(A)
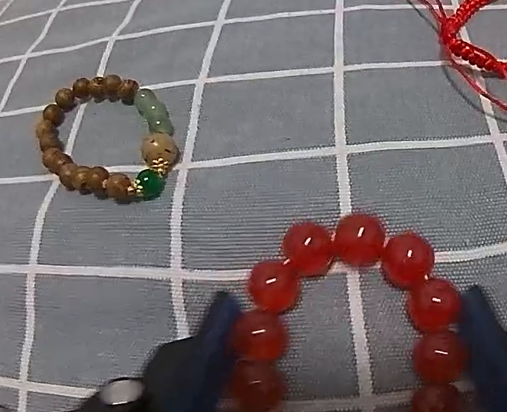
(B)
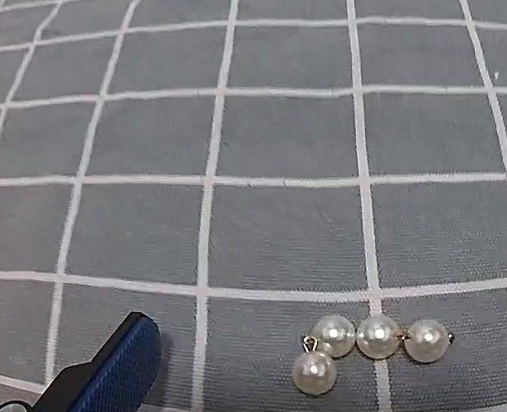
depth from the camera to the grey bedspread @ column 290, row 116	16.1 cm
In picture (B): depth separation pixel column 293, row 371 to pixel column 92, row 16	9.0 cm
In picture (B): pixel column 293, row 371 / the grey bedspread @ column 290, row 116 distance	8.6 cm
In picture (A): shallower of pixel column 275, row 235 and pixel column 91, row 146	Pixel column 275, row 235
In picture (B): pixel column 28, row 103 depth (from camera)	18.5 cm
